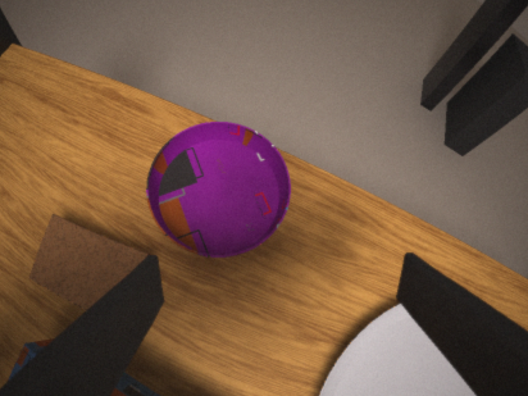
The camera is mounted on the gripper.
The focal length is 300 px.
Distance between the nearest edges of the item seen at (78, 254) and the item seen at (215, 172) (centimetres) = 2.0
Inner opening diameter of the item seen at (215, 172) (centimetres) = 11.3
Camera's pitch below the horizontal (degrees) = 69
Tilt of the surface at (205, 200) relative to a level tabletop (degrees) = 0
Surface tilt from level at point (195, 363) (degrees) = 0
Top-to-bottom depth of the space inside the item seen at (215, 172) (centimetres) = 2.2
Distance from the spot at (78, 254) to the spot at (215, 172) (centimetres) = 13.7
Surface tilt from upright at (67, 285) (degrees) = 90
